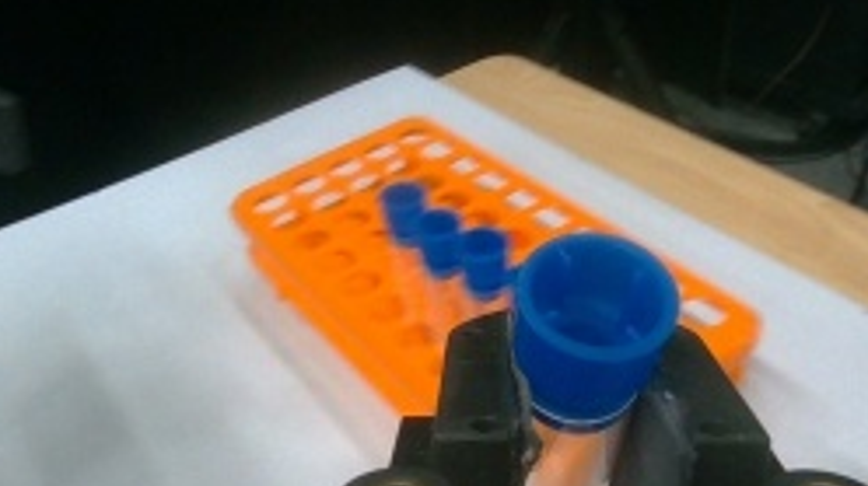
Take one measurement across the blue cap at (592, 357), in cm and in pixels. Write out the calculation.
Real span ≈ 2.1 cm
Edges: (588, 429), (600, 237)
Apparent span = √((600 - 588)² + (429 - 237)²) = 192 px
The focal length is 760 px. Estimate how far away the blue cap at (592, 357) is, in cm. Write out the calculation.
Depth = focal length · real span / apparent span = 760 · 2.1 / 192 = 8.3 cm
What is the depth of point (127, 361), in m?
0.377
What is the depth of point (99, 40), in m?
0.888
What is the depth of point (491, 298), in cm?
23.5
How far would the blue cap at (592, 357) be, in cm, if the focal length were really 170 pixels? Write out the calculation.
Depth = focal length · real span / apparent span = 170 · 2.1 / 192 = 1.9 cm
